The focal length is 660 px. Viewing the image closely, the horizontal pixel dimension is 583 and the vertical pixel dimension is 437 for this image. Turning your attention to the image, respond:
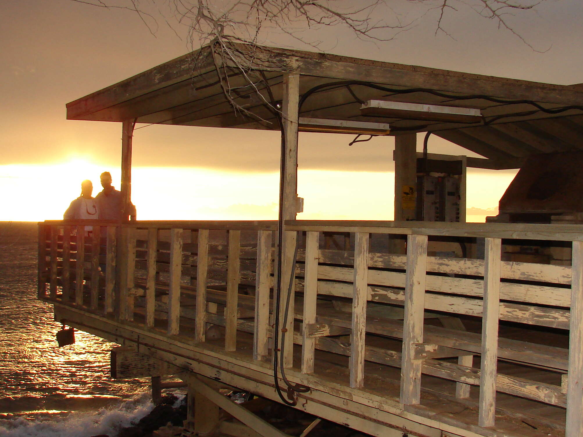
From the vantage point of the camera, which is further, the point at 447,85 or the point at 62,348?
the point at 62,348

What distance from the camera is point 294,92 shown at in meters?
5.08

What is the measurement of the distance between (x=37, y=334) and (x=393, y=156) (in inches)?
1196

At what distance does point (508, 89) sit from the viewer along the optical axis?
5.92m

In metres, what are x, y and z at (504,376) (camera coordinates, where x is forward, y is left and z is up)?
(3.68, -1.20, -0.89)

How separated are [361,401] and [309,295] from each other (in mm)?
844

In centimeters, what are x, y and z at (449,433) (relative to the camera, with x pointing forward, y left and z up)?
(390, -94, -128)

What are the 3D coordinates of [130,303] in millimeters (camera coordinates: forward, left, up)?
(7853, 1895, -1000)

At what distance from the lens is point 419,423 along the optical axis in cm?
408

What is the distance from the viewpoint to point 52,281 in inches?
394

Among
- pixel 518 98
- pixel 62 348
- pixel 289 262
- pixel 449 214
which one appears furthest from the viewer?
pixel 62 348

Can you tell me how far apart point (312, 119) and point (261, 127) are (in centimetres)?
122

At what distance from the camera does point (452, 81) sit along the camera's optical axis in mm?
5650

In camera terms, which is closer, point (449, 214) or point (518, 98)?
point (518, 98)

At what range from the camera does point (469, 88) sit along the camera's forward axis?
5.75 m

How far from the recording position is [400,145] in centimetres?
929

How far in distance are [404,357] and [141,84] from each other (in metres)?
3.83

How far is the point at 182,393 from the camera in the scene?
53.4 feet

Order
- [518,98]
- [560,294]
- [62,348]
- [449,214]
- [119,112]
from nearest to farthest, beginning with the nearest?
[560,294] → [518,98] → [119,112] → [449,214] → [62,348]

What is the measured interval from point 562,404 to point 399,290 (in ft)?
4.28

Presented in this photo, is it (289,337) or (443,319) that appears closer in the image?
(289,337)

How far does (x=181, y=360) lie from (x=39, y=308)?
139 ft

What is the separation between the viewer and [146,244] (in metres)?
7.35
